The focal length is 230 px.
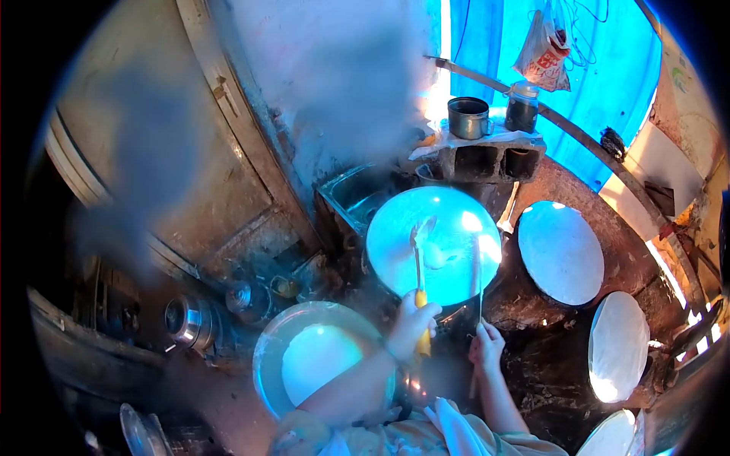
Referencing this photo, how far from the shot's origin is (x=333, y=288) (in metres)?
1.413

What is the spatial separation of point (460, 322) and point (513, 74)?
3.472 feet

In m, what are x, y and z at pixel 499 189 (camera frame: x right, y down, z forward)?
(0.460, -0.209, 0.812)

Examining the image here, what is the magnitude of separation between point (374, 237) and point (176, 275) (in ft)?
3.594

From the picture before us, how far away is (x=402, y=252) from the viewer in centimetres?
61.9

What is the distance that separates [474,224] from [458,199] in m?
0.098

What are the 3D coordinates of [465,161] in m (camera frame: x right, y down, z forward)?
(0.300, -0.288, 0.760)

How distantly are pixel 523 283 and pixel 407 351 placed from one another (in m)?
0.489

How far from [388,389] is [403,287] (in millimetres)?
327

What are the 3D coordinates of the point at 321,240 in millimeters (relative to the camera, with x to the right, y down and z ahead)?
(-348, -15, 1326)

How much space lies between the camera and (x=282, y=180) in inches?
38.28

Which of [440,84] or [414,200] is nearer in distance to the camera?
[414,200]

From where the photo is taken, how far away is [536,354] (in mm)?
737

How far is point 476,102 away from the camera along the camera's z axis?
0.593 meters

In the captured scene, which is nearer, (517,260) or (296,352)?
(517,260)

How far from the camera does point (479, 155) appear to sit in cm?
76.8

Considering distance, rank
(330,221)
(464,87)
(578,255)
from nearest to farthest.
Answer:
(578,255) < (464,87) < (330,221)

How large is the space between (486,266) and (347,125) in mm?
801

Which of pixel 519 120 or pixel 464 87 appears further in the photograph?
pixel 464 87

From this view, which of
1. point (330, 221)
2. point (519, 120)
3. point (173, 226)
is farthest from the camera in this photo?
point (330, 221)

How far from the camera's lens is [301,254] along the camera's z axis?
56.62 inches

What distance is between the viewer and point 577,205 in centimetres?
71.8

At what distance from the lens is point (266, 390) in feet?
2.138
